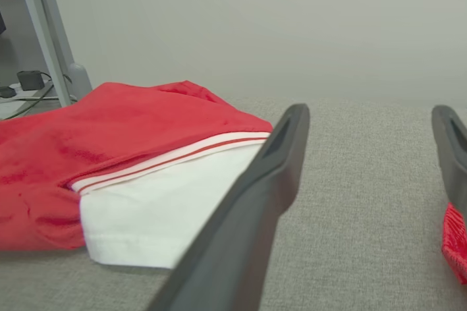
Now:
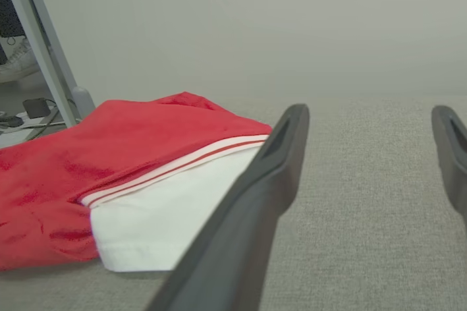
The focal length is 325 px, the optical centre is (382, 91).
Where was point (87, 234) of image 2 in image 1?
[75, 221]
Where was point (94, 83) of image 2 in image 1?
[93, 62]
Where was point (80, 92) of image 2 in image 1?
[77, 69]
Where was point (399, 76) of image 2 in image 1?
[401, 82]
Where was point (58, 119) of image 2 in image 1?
[51, 94]
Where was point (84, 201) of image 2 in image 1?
[75, 186]
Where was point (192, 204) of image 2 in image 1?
[186, 199]
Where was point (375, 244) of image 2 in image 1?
[372, 256]
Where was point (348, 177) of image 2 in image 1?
[347, 184]
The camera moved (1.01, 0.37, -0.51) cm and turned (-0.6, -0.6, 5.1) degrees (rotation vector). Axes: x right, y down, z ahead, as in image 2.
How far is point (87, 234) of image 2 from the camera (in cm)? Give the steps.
Match in image 1: (75, 221)
Lens distortion: too large to triangulate
Estimated depth ≈ 21.1 cm
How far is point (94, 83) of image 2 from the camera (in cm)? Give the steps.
Match in image 1: (93, 62)
Lens distortion: too large to triangulate
Estimated depth ≈ 76.5 cm
